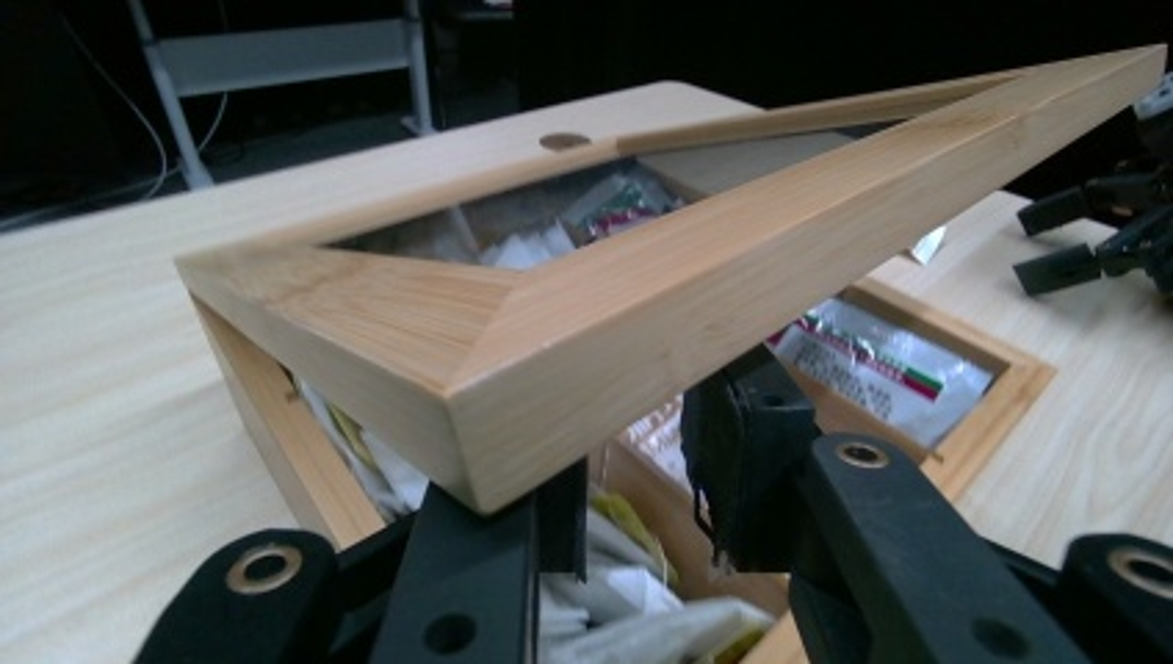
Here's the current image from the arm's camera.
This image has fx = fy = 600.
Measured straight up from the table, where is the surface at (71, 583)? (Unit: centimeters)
About 0.0 cm.
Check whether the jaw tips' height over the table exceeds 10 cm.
Yep.
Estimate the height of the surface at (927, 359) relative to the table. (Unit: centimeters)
About 7.7 cm.
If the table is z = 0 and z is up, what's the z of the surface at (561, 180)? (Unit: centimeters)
About 7.7 cm.
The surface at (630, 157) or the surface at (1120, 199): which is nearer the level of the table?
The surface at (1120, 199).
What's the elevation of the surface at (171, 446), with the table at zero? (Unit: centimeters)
About 0.0 cm.
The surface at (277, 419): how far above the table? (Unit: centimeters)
About 7.4 cm.
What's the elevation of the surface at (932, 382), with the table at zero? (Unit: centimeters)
About 7.3 cm.
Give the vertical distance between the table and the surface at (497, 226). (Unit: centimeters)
About 6.8 cm.
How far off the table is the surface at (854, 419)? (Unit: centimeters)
About 6.8 cm.
